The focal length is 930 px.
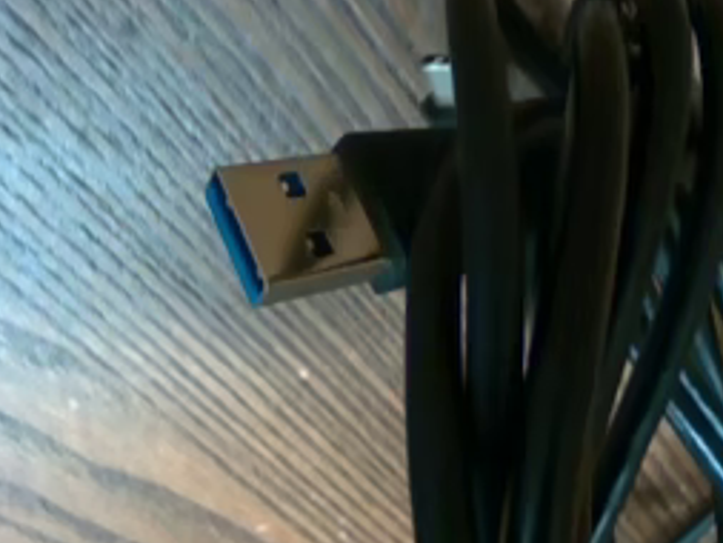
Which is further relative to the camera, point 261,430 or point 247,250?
point 261,430

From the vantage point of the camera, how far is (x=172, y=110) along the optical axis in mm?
141

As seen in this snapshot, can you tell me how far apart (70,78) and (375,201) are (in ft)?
0.166

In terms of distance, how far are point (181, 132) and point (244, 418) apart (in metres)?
0.056

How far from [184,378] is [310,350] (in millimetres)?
23

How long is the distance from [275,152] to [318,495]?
7.3cm

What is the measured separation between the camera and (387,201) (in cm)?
11.7

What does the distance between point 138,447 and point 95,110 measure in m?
0.066

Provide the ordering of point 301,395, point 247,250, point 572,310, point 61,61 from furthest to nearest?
point 301,395 → point 61,61 → point 247,250 → point 572,310

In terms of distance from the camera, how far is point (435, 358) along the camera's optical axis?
7.4cm

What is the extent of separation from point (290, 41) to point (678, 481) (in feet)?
0.362

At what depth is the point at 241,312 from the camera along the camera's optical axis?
0.160 metres

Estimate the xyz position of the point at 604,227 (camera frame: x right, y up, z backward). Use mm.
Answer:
(19, 4, -72)

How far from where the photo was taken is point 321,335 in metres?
0.161

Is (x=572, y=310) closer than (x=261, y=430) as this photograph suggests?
Yes

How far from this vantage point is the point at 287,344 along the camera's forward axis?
163 mm

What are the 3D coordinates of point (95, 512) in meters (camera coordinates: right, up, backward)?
(-0.051, -0.047, -0.189)

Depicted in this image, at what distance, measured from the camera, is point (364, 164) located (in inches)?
4.66

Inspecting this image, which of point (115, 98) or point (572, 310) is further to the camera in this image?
point (115, 98)

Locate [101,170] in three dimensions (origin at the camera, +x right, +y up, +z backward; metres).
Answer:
(-0.037, 0.015, -0.147)

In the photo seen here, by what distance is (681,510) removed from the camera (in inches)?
7.06

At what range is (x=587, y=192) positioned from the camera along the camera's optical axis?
0.242ft

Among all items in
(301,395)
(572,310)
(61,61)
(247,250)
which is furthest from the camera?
(301,395)
